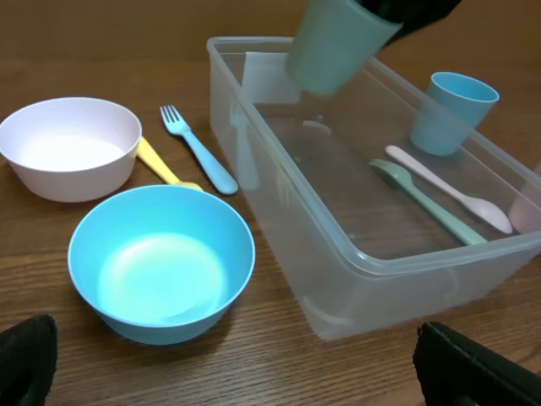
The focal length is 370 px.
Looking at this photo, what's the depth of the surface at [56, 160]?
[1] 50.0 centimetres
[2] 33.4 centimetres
2
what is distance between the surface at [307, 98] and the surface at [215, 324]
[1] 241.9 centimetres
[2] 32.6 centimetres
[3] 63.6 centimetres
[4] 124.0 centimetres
2
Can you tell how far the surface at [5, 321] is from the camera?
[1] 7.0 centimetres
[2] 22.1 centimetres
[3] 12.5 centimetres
2
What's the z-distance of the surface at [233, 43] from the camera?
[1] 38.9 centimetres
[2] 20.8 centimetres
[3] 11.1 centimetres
1
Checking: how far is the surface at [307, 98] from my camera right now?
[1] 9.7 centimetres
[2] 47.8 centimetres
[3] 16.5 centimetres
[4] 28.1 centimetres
2
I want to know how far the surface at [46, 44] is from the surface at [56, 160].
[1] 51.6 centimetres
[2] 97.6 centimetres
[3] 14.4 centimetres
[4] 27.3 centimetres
4
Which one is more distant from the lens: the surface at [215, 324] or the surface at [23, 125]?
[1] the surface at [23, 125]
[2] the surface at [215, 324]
1
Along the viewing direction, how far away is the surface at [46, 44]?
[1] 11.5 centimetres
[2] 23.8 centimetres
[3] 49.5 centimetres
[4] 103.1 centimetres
3
